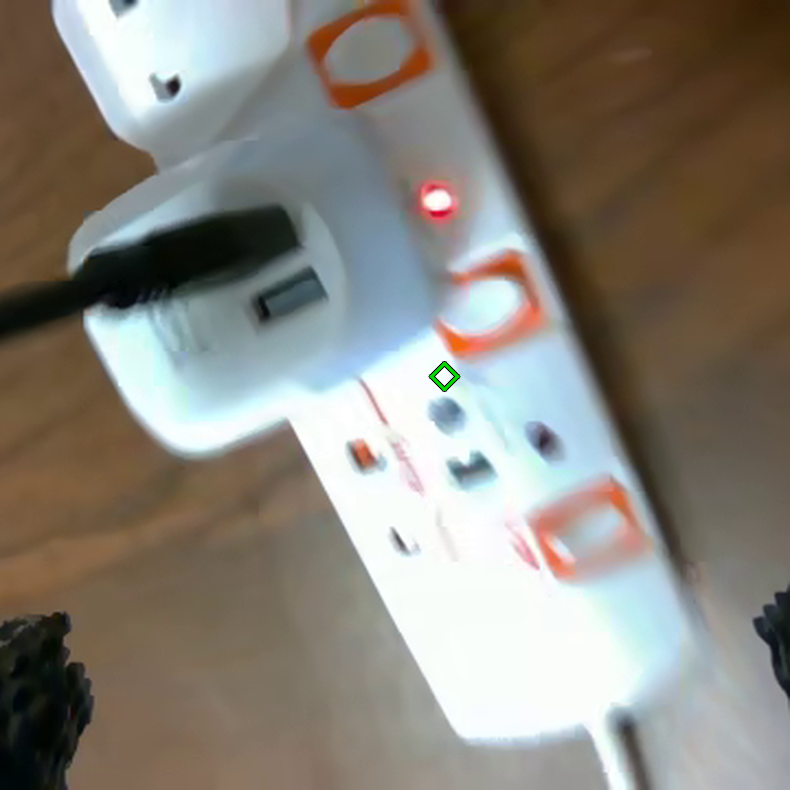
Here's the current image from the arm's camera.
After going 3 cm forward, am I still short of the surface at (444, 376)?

yes

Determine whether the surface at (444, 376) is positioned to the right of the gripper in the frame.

yes

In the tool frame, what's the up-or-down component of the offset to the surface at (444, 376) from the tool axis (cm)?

up by 1.2

